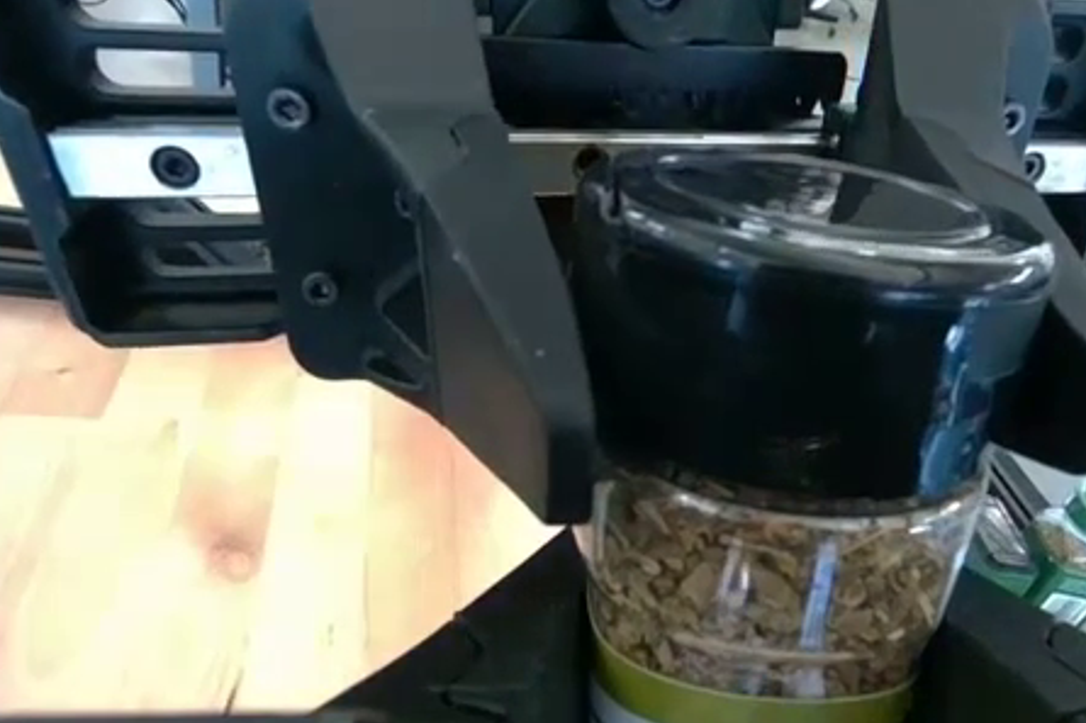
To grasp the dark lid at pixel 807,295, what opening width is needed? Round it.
Somewhere near 4 centimeters.
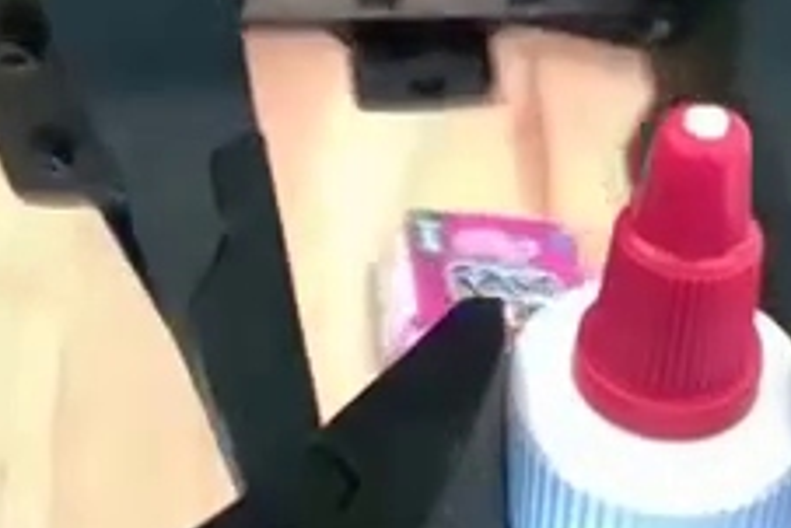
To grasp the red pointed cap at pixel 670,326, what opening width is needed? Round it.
Somewhere near 1 centimeter.
